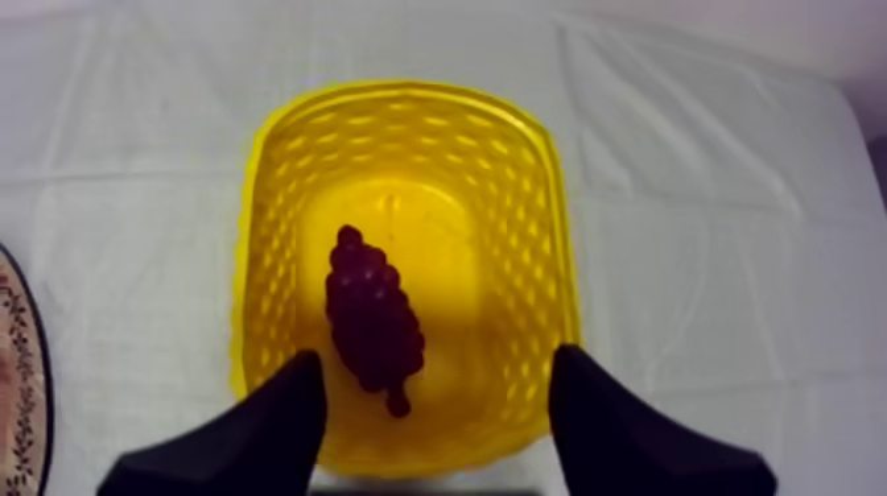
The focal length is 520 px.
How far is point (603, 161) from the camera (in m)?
0.423
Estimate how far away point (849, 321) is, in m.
0.429
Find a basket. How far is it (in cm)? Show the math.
Pixel: (395, 96)
Endpoints: (232, 279), (574, 279)
Size in pixels = 574 - 232 = 342 px
Actual size ≈ 18.1 cm
Depth = focal length · actual size / size in pixels = 520 · 18.1 / 342 = 27.5 cm
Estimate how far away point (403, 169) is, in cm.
36.1
